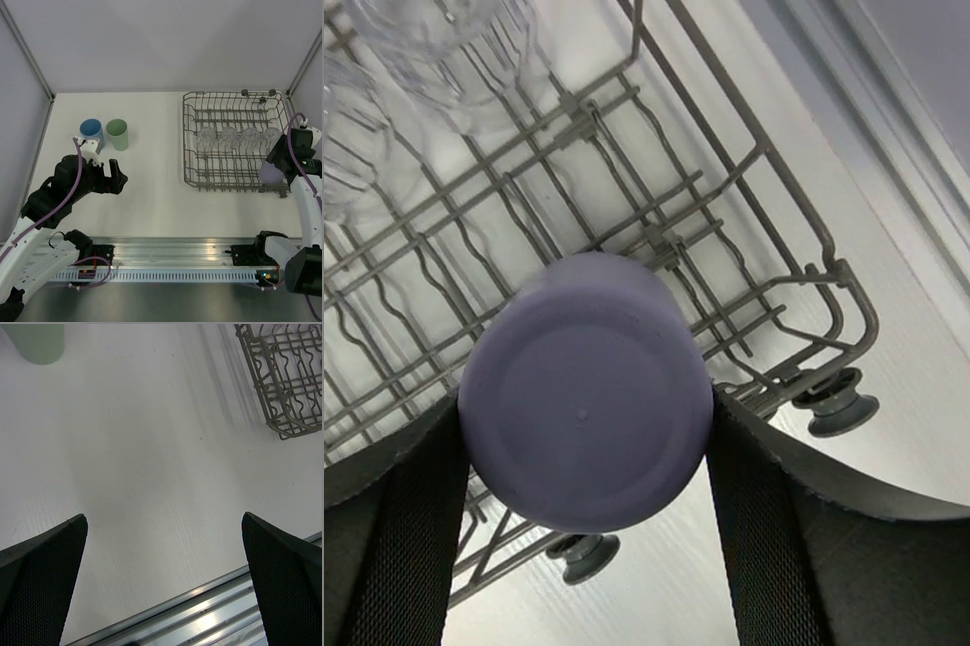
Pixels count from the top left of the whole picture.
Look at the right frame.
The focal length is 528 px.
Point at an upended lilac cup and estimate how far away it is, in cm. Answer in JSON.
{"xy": [586, 364], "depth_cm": 11.9}
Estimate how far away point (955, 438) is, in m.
0.29
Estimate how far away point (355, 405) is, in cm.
30.4
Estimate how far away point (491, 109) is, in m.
0.29
